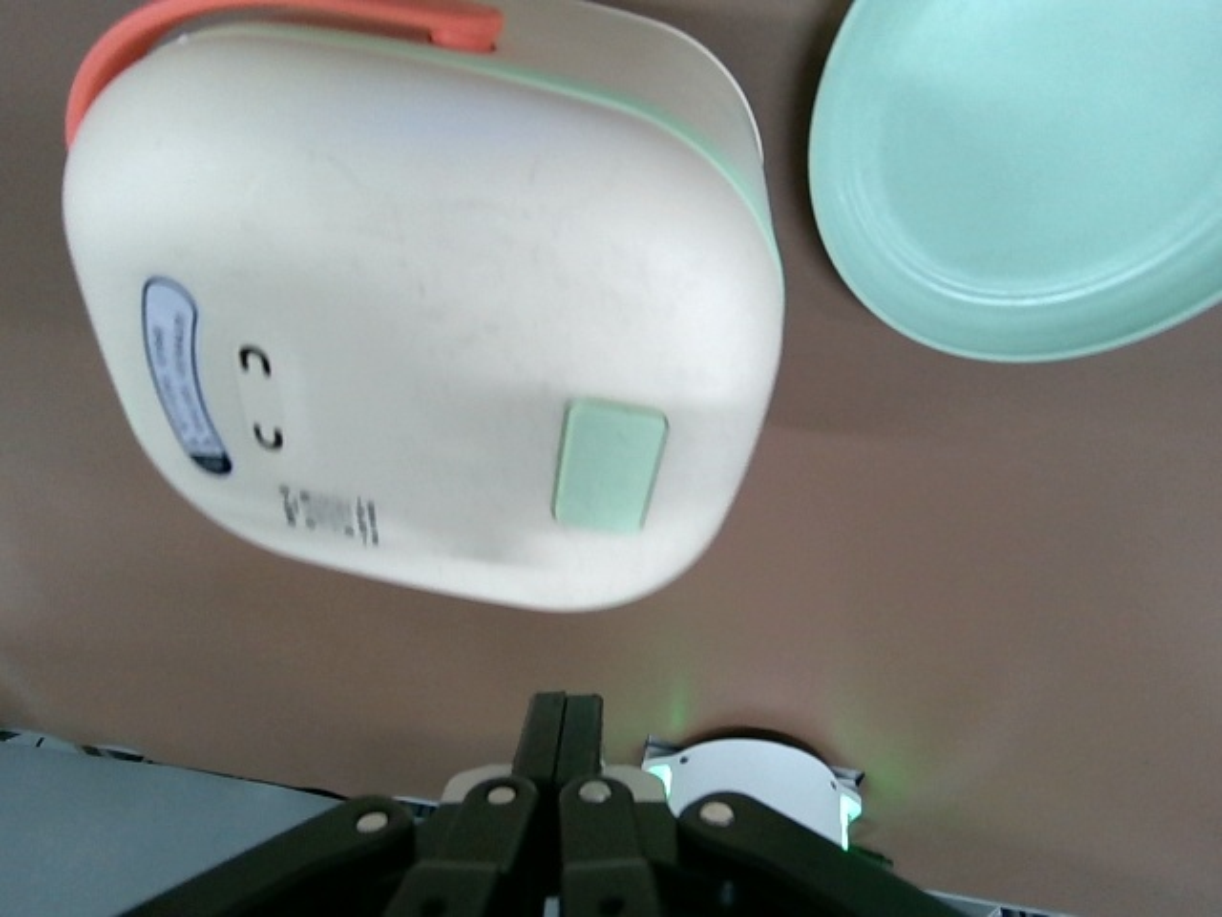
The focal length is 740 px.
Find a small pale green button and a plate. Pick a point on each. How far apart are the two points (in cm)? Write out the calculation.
Small pale green button: pixel (613, 440), depth ≈ 18.8 cm
Plate: pixel (1016, 153), depth ≈ 29.8 cm
Difference in the image plane ≈ 20.3 cm
Depth difference = 29.8 − 18.8 = 11.0 cm
Straight-line distance = √(difference in the image plane² + depth difference²) = √(20.3² + 11.0²) = 23.1 cm
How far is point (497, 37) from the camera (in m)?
0.181
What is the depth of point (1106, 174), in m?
0.298
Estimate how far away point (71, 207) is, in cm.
17.4
